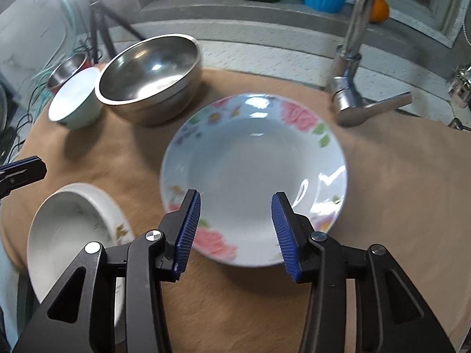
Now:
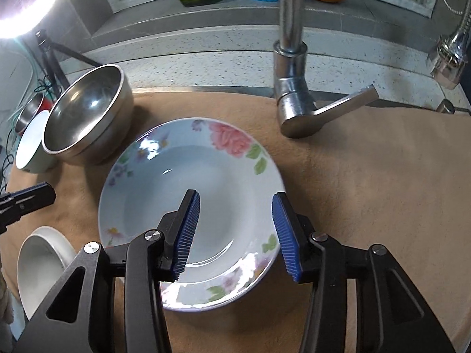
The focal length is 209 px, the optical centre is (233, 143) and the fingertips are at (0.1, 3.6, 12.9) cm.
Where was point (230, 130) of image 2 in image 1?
[299, 109]
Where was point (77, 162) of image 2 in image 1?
[133, 120]
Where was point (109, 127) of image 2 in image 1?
[183, 89]
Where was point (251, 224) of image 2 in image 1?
[312, 189]
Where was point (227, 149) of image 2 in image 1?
[295, 125]
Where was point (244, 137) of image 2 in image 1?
[311, 117]
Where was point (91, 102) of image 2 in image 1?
[154, 65]
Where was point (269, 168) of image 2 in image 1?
[332, 144]
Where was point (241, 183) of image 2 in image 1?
[305, 154]
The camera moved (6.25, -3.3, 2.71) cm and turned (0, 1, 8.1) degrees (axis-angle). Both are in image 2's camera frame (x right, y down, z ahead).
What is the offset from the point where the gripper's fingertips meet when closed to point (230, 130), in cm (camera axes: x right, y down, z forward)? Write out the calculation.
In image 1: (299, 109)
Lens distortion: small
Corrected for the turn = (299, 109) rotated by (0, -1, -8.1) degrees = (290, 101)
Disparity in x = 290 - 230 = 60 px
Pixels from centre = 290 - 233 = 57 px
Depth = (focal length * move right - pixels from centre * move ahead) / disparity = (209 * 6.25 - 57 * 2.71) / 60 = (1306.25 - 154.47) / 60 = 1151.78 / 60 = 19.2 cm
Right of the camera = (x - centre x) * depth / focal length = (230 - 233) * 19.2 / 209 = -0.3 cm
Down from the camera = (y - centre y) * depth / focal length = (130 - 143) * 19.2 / 209 = -1.2 cm
From the fingertips = (right, down, depth) - fingertips = (-0.3, -1.2, 19.2) - (0.1, 3.6, 12.9) = (-0.4, -4.8, 6.3) cm
Would the fingertips close on that exact spot? no
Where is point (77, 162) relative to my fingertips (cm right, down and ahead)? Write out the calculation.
In image 1: (133, 120)
Lens distortion: too large to triangulate
Depth ~ 18.0 cm
Right of the camera ~ -17.0 cm
Down from the camera ~ 2.1 cm
From the fingertips = (right, down, depth) - fingertips = (-17.0, 2.1, 18.0) - (0.1, 3.6, 12.9) = (-17.1, -1.5, 5.1) cm
Would the fingertips close on that exact spot? no
